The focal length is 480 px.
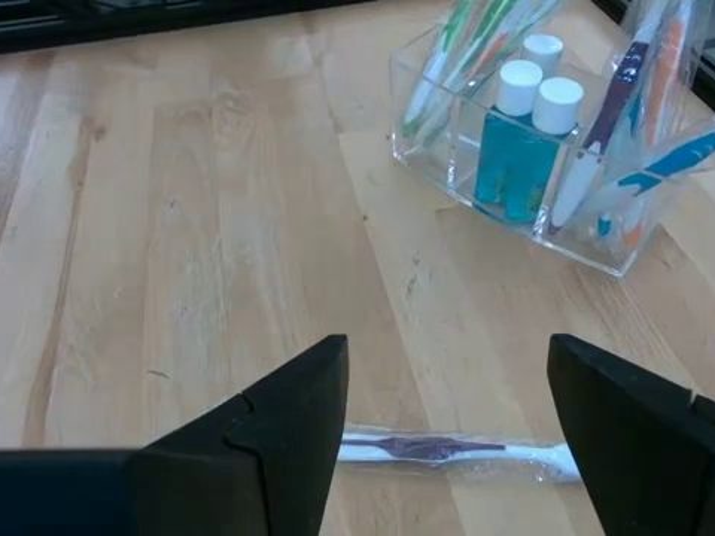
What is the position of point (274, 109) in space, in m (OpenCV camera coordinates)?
(-0.067, -0.130, 0.402)

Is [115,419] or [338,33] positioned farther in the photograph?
[338,33]

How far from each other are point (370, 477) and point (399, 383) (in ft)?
0.158

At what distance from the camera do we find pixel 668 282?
0.270 metres

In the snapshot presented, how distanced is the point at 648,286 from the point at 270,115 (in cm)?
30.6

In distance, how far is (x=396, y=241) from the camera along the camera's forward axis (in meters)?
0.306

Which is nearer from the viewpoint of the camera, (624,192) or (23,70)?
(624,192)

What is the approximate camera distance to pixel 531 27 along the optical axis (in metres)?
0.267

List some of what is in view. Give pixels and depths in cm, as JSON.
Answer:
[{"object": "wrapped toothbrush", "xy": [443, 445], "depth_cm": 21.6}]

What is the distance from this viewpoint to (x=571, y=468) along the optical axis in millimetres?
205

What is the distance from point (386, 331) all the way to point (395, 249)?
59mm

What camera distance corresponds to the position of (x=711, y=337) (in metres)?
0.246

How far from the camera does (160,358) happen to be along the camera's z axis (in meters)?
0.271

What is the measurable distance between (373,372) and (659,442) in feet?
0.641

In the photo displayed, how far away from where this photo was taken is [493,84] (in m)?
0.267

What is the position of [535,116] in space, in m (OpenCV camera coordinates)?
(0.094, -0.080, 0.245)

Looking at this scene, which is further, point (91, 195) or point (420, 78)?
point (91, 195)

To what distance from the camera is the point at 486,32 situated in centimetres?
27.6
